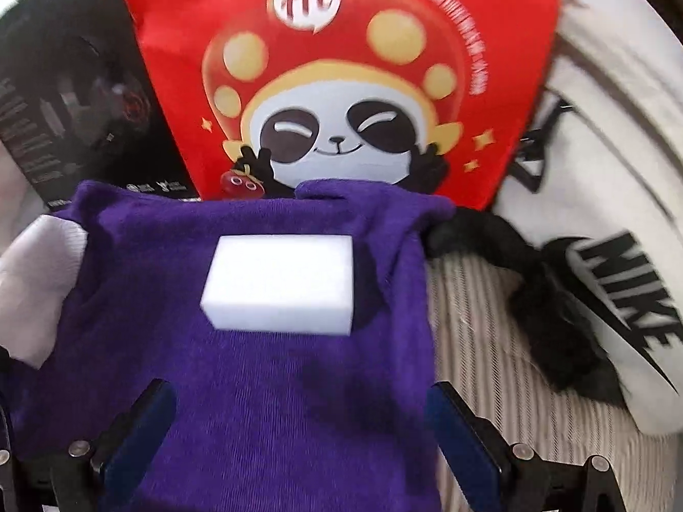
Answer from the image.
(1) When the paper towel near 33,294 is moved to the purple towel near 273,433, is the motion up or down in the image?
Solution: down
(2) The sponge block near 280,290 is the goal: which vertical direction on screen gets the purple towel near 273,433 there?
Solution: up
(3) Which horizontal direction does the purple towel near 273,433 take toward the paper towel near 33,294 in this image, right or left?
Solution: left
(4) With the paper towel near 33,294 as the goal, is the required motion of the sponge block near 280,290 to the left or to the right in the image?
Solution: left
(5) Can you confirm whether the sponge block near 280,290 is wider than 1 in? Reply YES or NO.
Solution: YES
